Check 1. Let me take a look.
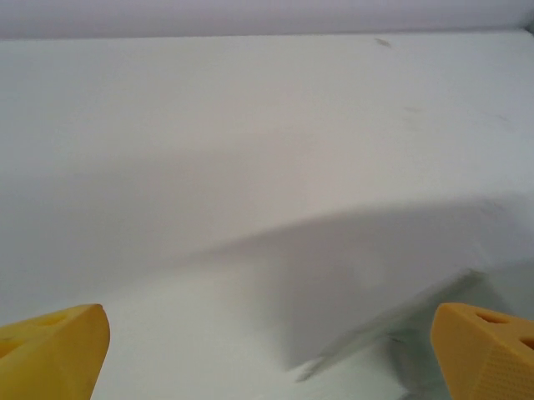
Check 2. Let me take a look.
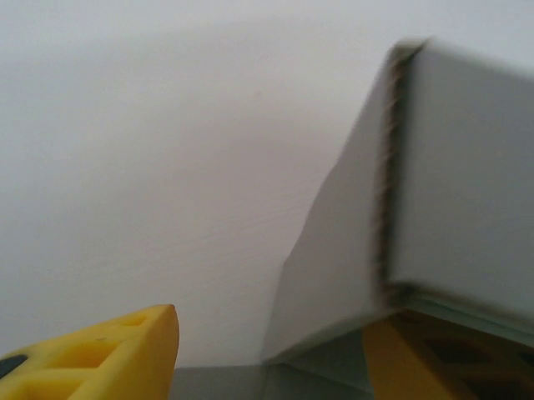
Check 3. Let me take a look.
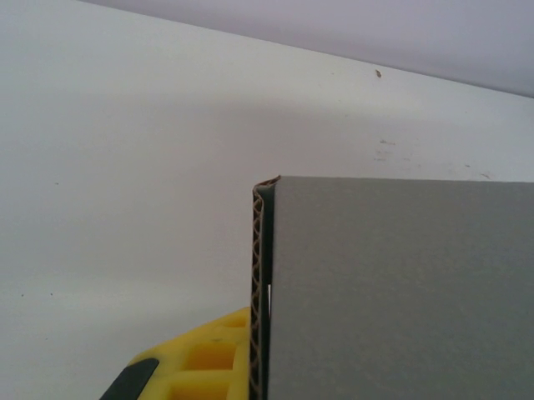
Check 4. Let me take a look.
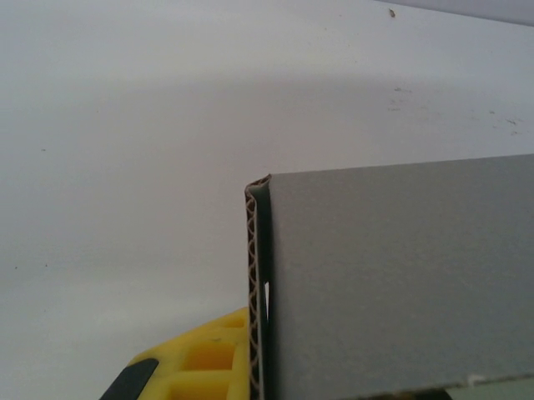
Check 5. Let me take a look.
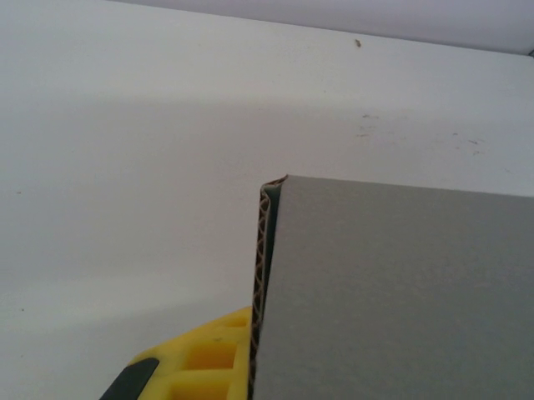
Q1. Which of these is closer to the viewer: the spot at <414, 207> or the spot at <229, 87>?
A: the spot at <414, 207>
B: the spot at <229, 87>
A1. A

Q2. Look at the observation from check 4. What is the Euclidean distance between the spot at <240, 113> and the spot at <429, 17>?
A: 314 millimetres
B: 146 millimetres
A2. A

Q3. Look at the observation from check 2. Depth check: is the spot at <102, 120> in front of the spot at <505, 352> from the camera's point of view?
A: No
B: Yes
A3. A

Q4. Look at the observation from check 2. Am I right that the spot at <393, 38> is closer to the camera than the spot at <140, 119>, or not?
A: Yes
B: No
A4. B

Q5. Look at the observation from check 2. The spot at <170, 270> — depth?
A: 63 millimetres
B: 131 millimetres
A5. B

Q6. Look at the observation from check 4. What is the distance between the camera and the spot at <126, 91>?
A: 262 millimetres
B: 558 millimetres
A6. A

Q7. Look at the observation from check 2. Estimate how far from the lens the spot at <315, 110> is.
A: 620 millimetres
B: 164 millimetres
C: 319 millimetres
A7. B

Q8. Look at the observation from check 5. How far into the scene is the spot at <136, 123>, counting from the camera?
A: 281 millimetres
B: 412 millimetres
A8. A

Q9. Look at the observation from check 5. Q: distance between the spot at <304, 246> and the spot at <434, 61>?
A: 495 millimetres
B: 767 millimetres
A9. A

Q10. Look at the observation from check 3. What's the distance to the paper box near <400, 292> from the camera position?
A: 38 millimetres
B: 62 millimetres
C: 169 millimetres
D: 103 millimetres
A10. B

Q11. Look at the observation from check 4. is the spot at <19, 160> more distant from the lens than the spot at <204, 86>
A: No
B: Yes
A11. A

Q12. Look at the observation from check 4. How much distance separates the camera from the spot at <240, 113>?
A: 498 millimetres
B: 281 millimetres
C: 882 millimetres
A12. B

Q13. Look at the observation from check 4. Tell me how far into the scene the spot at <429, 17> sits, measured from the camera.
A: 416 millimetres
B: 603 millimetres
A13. A

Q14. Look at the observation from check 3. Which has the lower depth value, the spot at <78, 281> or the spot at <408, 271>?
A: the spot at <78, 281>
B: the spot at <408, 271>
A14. B

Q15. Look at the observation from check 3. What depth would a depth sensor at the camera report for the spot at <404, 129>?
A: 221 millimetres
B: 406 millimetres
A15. B

